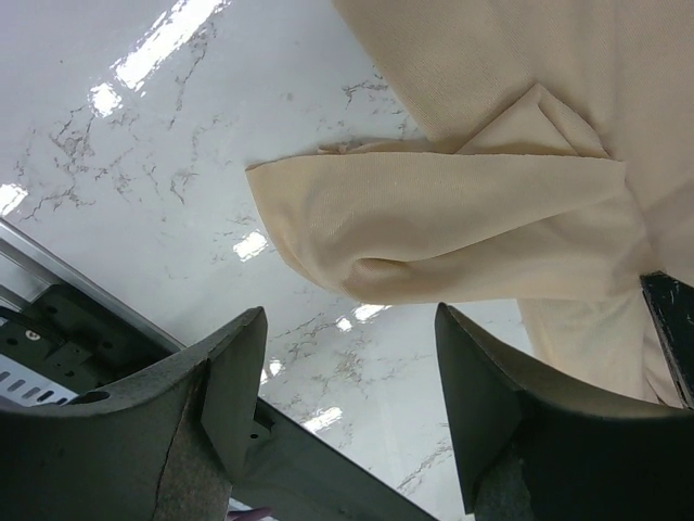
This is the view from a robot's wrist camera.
Q: How far would I have to move to get from the spot at <299, 166> to the spot at <451, 264> in a straight line (cm)? Leave out the unit.
A: 10.9
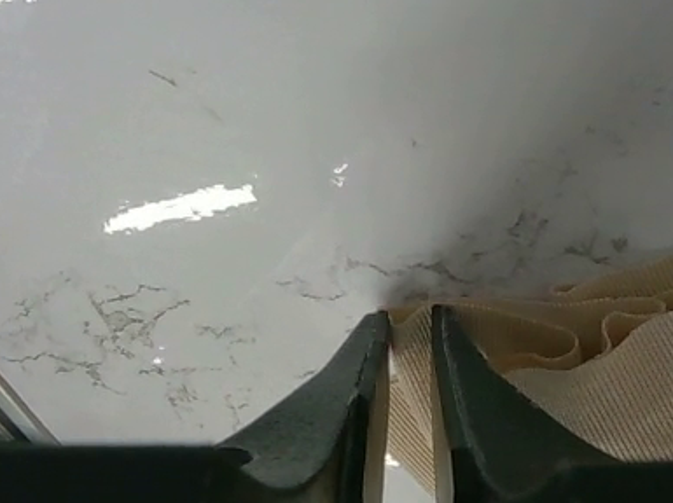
Q: How far would I have to move to get from the spot at <399, 56> to the spot at <514, 381> in a straight line (cm)? Leave out the unit.
A: 6.6
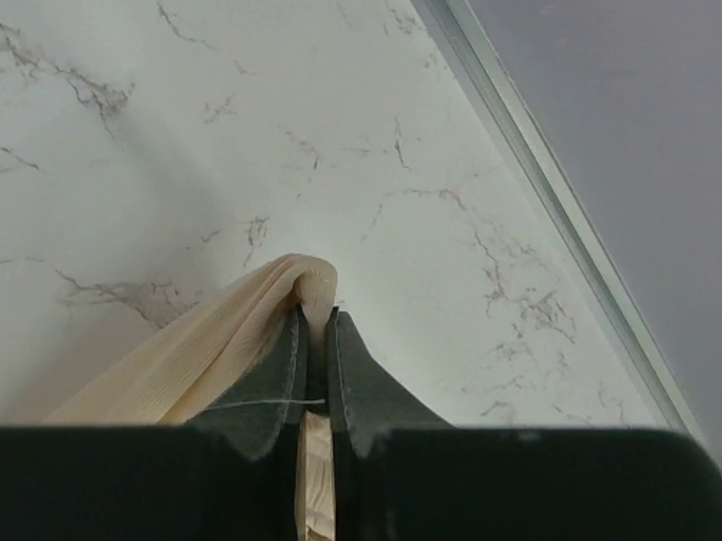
Q: How far would I have to move to get from the spot at <712, 293> to the spot at <296, 210> in a straight line (cm)? Leave out the unit.
A: 22.6
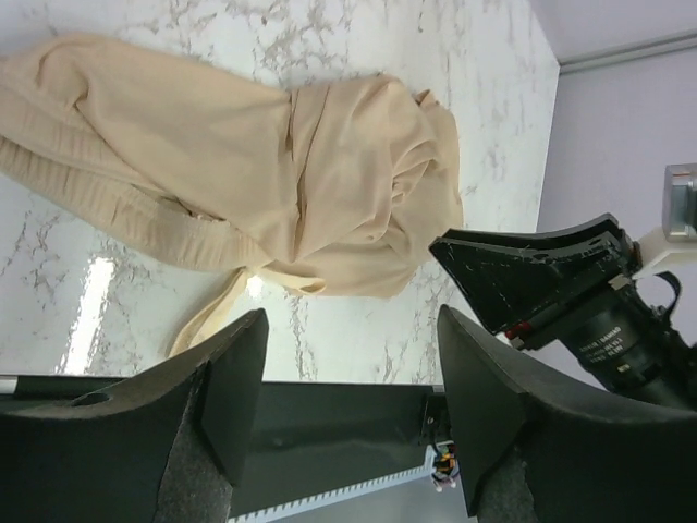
Q: How far would I have to move to get from the spot at <352, 429> to the spot at <21, 131> in a straight line (cm)? Leave out the unit.
A: 39.8
